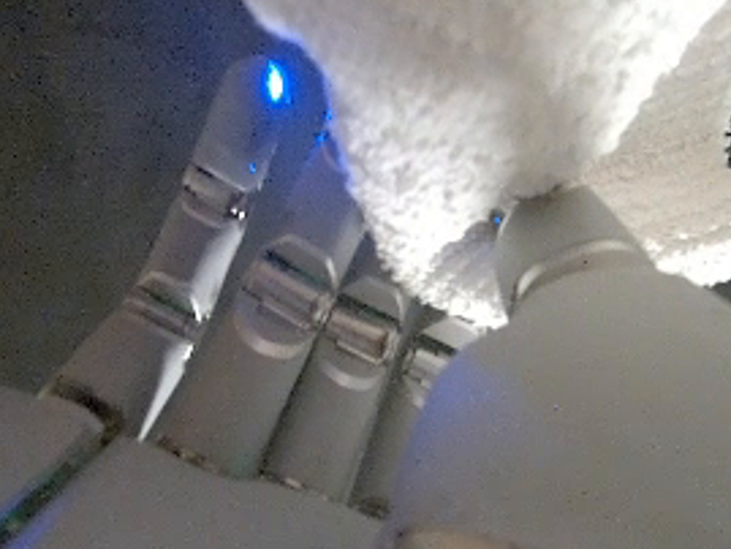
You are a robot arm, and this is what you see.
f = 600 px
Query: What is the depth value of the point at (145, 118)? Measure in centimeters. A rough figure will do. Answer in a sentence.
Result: The depth of the point at (145, 118) is 44 cm.
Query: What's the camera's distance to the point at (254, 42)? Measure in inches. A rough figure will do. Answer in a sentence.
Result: From the viewpoint of this photo, the point at (254, 42) is 17 in away.
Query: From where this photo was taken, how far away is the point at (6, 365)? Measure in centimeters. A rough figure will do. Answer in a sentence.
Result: The z-distance from the camera to the point at (6, 365) is 49 cm.
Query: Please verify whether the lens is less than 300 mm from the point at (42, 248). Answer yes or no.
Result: No.
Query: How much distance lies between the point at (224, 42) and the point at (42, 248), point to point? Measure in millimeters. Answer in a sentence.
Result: A straight line from the point at (224, 42) to the point at (42, 248) would be 202 mm long.
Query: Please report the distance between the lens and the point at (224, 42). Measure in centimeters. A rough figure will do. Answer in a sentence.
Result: From the lens, the point at (224, 42) is about 44 cm away.
